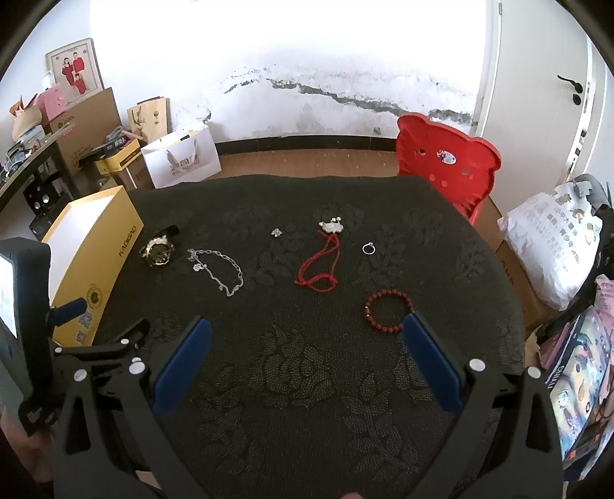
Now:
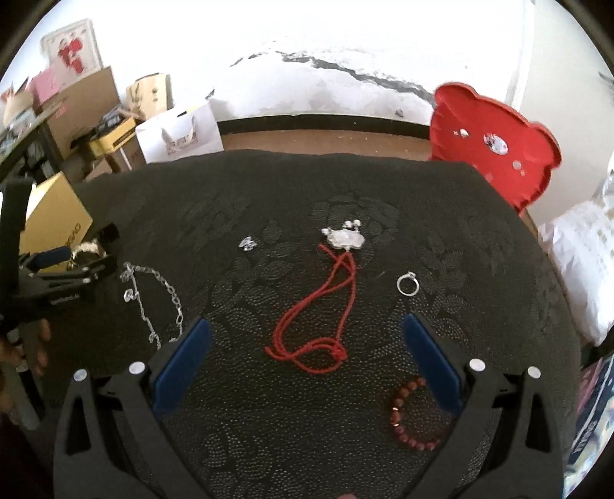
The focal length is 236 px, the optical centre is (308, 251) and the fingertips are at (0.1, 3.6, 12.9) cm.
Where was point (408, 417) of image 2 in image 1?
[374, 313]
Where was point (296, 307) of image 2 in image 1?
[308, 262]
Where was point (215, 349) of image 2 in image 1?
[266, 287]
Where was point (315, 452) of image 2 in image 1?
[327, 334]
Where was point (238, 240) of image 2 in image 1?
[270, 231]
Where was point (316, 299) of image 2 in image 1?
[318, 258]
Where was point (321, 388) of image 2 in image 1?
[326, 299]
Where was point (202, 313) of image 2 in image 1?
[255, 271]
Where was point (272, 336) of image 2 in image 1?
[297, 276]
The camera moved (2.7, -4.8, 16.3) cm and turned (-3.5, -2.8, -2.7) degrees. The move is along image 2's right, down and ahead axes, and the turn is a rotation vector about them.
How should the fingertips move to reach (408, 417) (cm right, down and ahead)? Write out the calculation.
Match in image 1: (374, 313)
Lens distortion: too large to triangulate
Depth by eye ≈ 12.2 cm
Right of the camera ≈ 6.9 cm
Down from the camera ≈ 11.4 cm
Offset = (right, down, depth) − fingertips = (6.9, 11.4, 12.2) − (0.1, 3.6, 12.9) = (6.8, 7.8, -0.7) cm
Would the fingertips close on that exact spot? no
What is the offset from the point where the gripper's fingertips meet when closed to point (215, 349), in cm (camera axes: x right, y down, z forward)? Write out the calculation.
Match in image 1: (266, 287)
Lens distortion: too large to triangulate
Depth by eye ≈ 15.9 cm
Right of the camera ≈ -7.1 cm
Down from the camera ≈ 7.4 cm
Offset = (right, down, depth) − fingertips = (-7.1, 7.4, 15.9) − (0.1, 3.6, 12.9) = (-7.2, 3.8, 3.0) cm
Would the fingertips close on that exact spot? no
